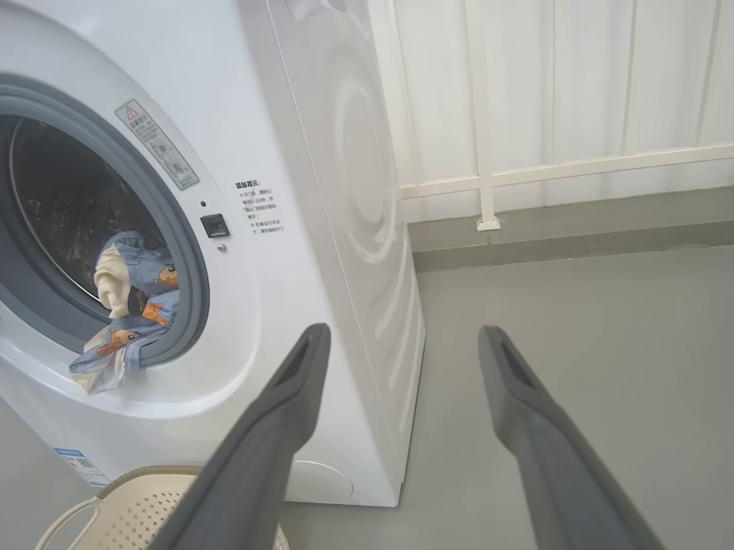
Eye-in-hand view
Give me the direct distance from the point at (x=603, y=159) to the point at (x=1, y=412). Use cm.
185.3 cm
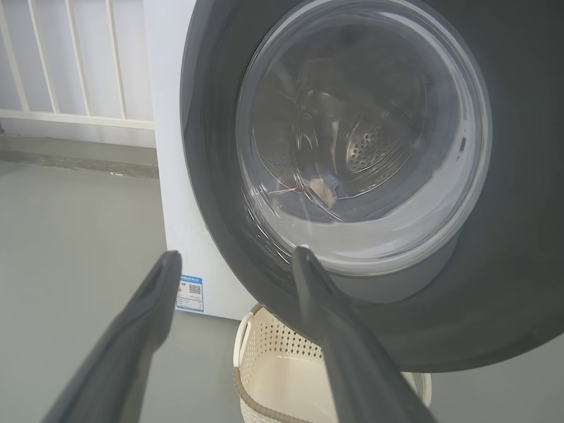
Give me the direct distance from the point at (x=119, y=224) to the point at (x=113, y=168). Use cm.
40.5 cm
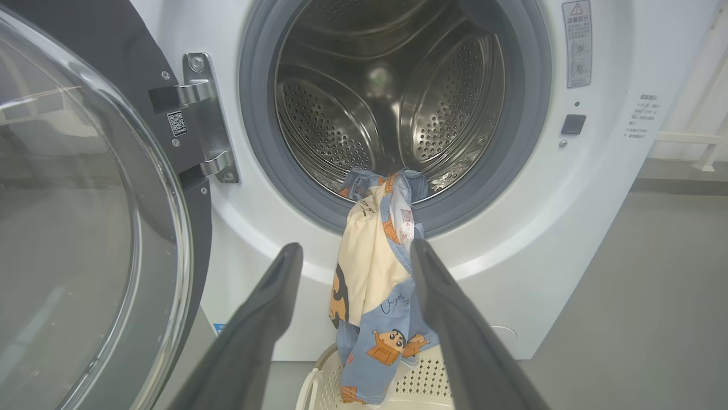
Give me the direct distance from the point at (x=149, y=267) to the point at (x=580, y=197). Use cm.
46.0 cm
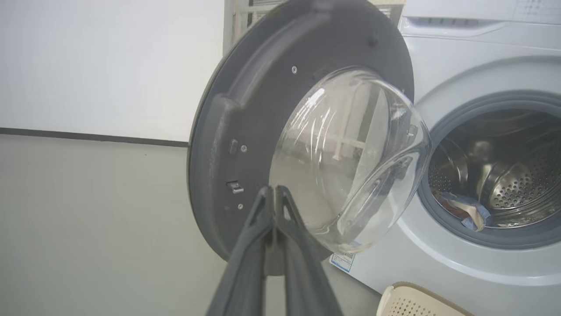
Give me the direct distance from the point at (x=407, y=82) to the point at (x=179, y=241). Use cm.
82.4 cm
